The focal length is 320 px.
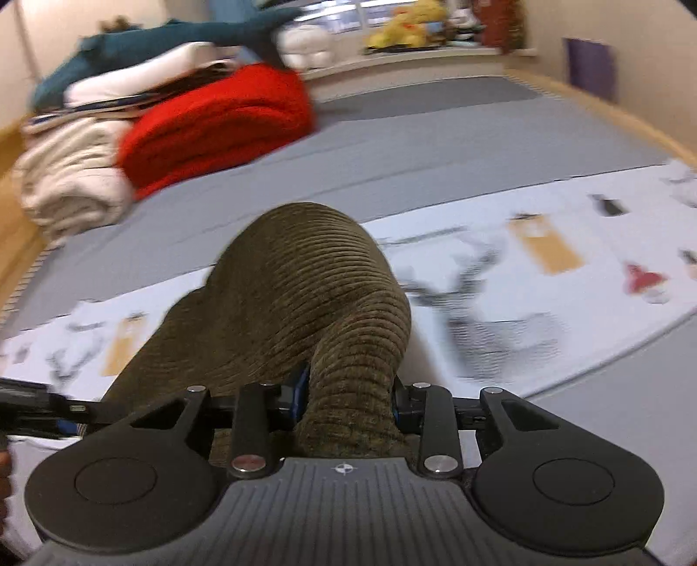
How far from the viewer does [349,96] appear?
119.9cm

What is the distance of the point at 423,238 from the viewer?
0.44 meters

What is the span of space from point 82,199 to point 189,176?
43.1 centimetres

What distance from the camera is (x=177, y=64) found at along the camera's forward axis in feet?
2.29

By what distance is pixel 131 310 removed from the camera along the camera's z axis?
1.640ft

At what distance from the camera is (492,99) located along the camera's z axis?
861 millimetres

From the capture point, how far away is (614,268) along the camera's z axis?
31.5 cm

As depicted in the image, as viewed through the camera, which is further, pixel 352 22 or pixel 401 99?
pixel 352 22

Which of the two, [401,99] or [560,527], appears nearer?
[560,527]

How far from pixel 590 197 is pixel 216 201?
77.4 centimetres

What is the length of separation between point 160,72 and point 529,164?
1.03 metres

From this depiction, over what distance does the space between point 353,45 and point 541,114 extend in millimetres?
1226

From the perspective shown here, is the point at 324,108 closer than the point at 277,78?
No

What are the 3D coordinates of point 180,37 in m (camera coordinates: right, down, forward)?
(-0.549, -0.864, 0.726)

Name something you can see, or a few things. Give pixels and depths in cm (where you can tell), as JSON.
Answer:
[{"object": "grey bed cover", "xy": [479, 144], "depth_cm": 62.2}, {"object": "pants", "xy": [296, 296]}]

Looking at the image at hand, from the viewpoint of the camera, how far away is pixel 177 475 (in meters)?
0.05

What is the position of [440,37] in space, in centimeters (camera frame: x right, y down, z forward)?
(45.6, -122.2, 113.4)

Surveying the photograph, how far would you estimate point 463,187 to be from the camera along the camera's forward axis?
0.51 m
